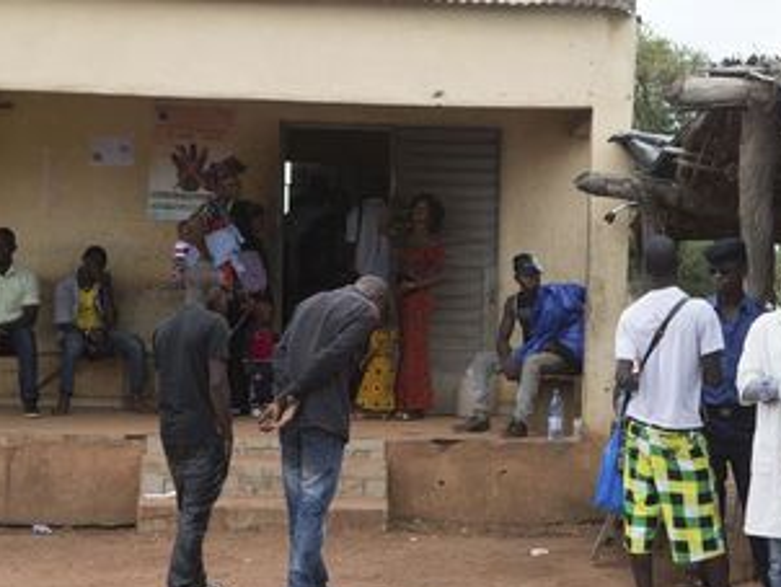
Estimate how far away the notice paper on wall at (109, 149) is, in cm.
1178.1
